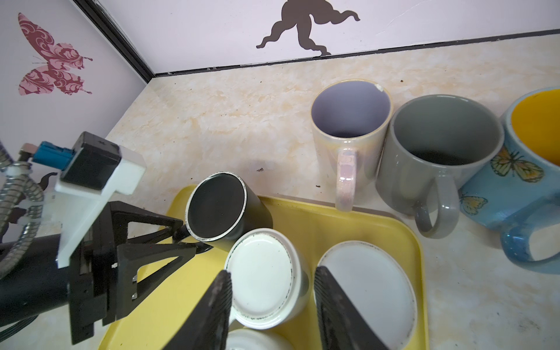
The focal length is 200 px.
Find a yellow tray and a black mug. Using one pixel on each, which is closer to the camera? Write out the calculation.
Yellow tray: pixel (316, 226), depth ≈ 27.3 cm
Black mug: pixel (226, 210), depth ≈ 21.9 cm
Compare the depths: 21.9 < 27.3
Closer to the camera: black mug
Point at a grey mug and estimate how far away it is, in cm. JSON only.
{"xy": [444, 139], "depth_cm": 21.9}
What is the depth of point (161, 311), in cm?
27.9
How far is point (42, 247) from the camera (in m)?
0.16
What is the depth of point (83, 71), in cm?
57.4
